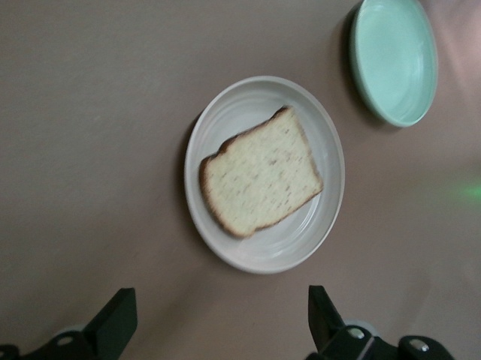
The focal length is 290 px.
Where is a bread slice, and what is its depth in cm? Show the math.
Location: (261, 176)
Opposite edges: (236, 135), (285, 217)
Apparent span = sqrt((285 - 236)^2 + (217 - 135)^2) = 96 px
Physical span: about 10.3 cm
Distance = focal length * physical span / apparent span = 290 * 10.3 / 96 = 31.1 cm
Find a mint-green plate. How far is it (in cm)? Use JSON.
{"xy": [393, 45], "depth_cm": 44.9}
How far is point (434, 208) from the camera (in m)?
0.52
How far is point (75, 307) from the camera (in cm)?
22.7
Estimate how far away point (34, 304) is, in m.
0.21
